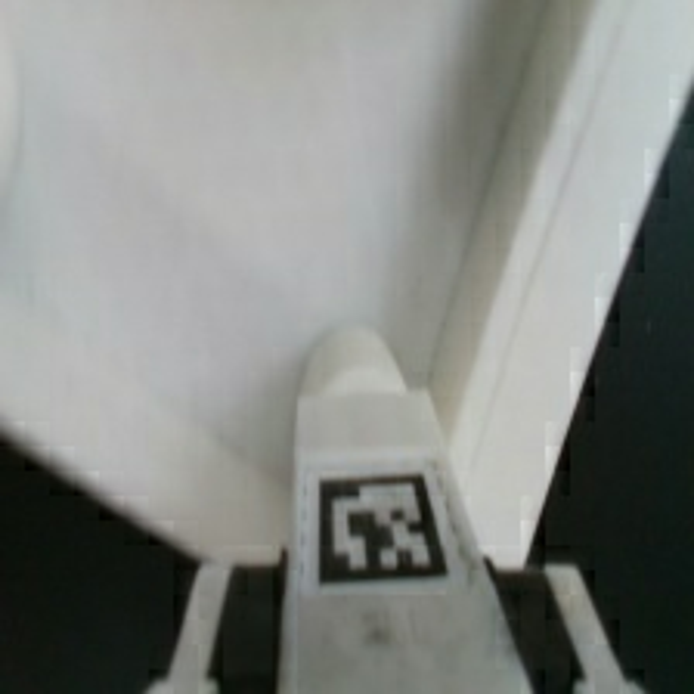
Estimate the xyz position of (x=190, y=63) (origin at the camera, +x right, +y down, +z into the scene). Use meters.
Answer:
(-0.043, -0.041, 0.129)

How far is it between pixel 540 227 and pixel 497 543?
47mm

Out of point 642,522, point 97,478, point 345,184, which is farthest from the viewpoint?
point 642,522

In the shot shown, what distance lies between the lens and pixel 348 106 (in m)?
0.135

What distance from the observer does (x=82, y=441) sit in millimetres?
117

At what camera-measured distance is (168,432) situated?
0.135m

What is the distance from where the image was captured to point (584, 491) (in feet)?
0.532

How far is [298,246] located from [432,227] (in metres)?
0.039

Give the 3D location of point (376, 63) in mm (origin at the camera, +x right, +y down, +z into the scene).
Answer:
(7, -43, 134)

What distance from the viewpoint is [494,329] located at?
0.122 m

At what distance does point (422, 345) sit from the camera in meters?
0.148

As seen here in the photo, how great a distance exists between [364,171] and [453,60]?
3.0 centimetres

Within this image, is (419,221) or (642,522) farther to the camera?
(642,522)

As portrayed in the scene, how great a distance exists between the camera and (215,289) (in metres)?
0.139

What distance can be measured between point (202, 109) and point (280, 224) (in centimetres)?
2.6

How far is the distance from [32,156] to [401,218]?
0.099 m

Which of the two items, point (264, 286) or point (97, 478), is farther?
point (264, 286)

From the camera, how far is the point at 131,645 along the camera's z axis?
15.5cm

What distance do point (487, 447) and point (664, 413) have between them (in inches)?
3.03

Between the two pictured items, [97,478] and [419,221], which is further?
[419,221]

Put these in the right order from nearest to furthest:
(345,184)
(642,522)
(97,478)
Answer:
(97,478) < (345,184) < (642,522)

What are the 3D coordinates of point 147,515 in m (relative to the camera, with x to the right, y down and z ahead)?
(-0.050, 0.024, 0.119)

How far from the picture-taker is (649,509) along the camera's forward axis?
16.6cm
